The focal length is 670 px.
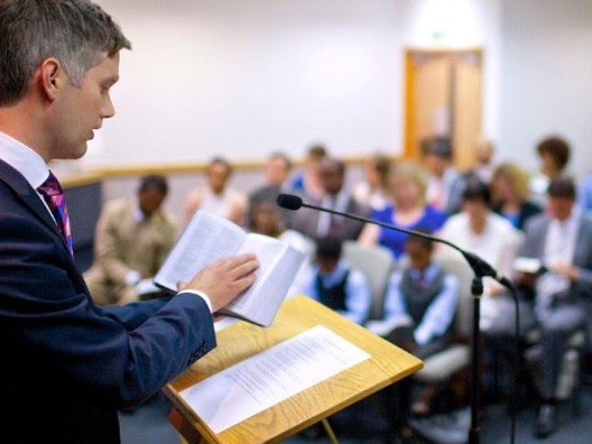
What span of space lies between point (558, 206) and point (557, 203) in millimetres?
19

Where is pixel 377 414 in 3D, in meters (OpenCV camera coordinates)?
(0.36, 0.86, 2.99)

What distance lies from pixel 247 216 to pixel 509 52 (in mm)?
3860

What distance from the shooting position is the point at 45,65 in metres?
0.92

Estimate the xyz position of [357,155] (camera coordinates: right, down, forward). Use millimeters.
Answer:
(724, -792, 7955)

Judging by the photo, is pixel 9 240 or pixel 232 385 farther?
pixel 232 385

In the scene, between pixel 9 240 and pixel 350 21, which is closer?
pixel 9 240

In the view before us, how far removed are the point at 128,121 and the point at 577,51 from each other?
4936mm

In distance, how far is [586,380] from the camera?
356 centimetres

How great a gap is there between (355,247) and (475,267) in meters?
2.05

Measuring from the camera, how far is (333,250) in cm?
325

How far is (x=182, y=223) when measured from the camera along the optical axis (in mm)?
5569

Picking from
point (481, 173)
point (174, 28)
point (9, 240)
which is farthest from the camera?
point (174, 28)

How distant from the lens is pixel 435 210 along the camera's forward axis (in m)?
4.23

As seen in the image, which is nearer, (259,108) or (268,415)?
(268,415)

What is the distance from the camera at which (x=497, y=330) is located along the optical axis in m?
3.27

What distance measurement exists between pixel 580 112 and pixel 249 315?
7339mm

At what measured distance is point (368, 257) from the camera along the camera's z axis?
3.44 meters

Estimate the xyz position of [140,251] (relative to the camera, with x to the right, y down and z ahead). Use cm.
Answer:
(-89, 17, 382)

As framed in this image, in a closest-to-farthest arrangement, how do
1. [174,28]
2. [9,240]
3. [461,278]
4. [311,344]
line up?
1. [9,240]
2. [311,344]
3. [461,278]
4. [174,28]

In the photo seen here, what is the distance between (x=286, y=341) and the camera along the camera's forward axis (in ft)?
4.28

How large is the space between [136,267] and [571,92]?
569cm

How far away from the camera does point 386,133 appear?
8.19 m
